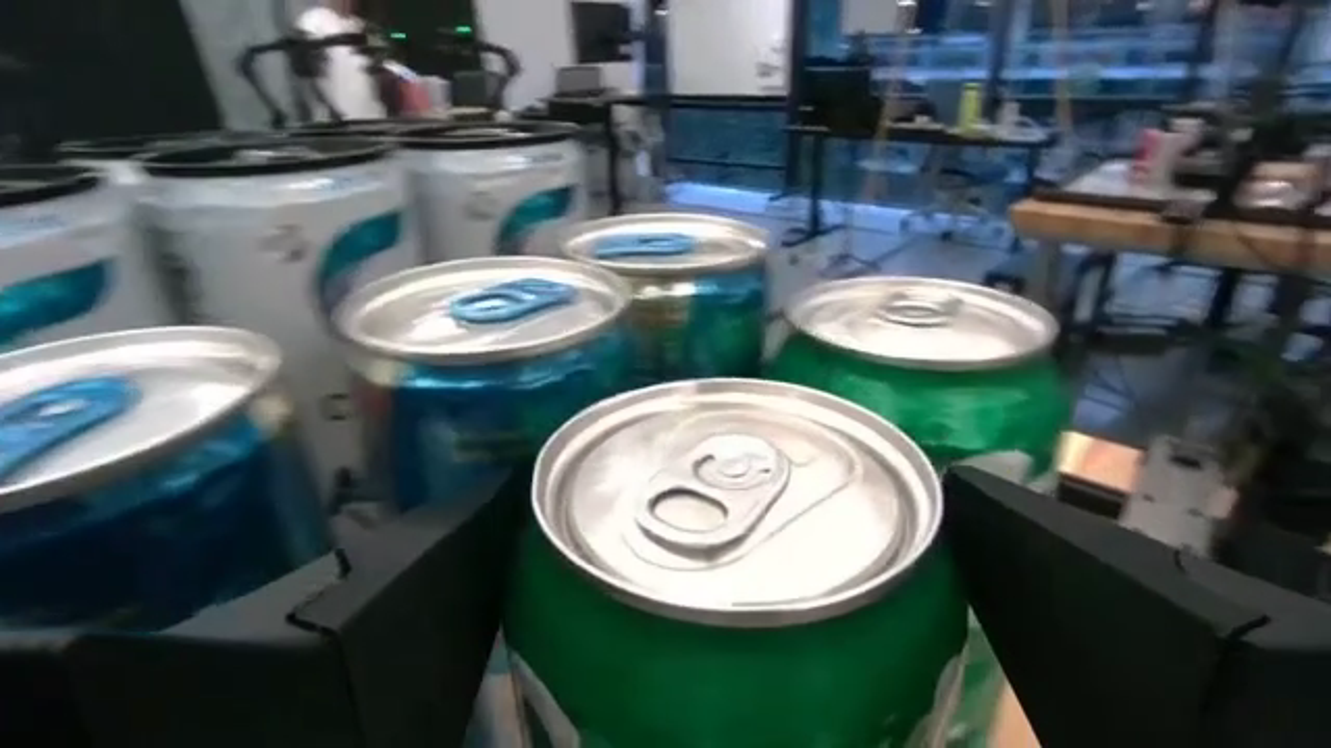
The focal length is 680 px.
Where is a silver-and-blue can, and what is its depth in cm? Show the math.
Location: (487, 339)
Opposite edges: (356, 400), (629, 343)
Size in pixels = √((629 - 356)² + (400 - 343)²) = 279 px
True size ≈ 4.8 cm
Distance from the camera = focal length · true size / size in pixels = 680 · 4.8 / 279 = 11.7 cm
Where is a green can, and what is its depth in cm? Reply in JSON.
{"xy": [737, 620], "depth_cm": 8.0}
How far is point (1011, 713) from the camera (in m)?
0.200
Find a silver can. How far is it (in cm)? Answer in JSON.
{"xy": [275, 215], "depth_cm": 13.7}
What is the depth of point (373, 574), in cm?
6.9
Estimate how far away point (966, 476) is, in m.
0.102
